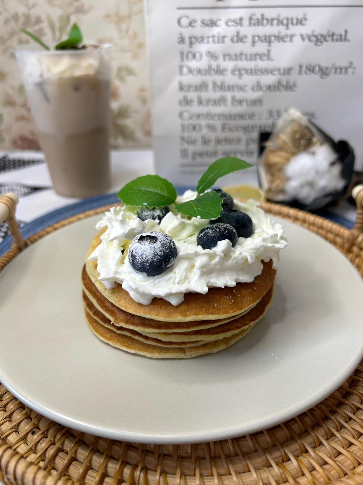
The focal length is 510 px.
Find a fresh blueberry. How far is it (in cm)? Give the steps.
Location: (152, 252)
Opposite edges: (128, 259), (175, 246)
Size in the image = √((175 - 128)² + (259 - 246)²) = 49 px
Real size ≈ 2.1 cm
Depth = focal length · real size / size in the image = 510 · 2.1 / 49 = 21.9 cm
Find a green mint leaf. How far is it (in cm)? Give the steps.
Location: (148, 192)
Opposite edges: (118, 192), (176, 191)
Size in the image = √((176 - 118)² + (192 - 191)²) = 58 px
Real size ≈ 3.0 cm
Depth = focal length · real size / size in the image = 510 · 3.0 / 58 = 26.4 cm
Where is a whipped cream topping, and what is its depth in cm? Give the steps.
Location: (190, 254)
Opposite edges: (88, 259), (286, 244)
Size in the image = √((286 - 88)² + (259 - 244)²) = 199 px
Real size ≈ 9.2 cm
Depth = focal length · real size / size in the image = 510 · 9.2 / 199 = 23.6 cm
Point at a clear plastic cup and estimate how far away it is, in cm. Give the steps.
Location: (70, 114)
Opposite edges: (58, 51), (87, 195)
Size in the image = √((87 - 58)² + (195 - 51)²) = 147 px
Real size ≈ 11.2 cm
Depth = focal length · real size / size in the image = 510 · 11.2 / 147 = 38.9 cm
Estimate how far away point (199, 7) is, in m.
0.39
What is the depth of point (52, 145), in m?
0.41
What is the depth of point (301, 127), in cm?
39.5
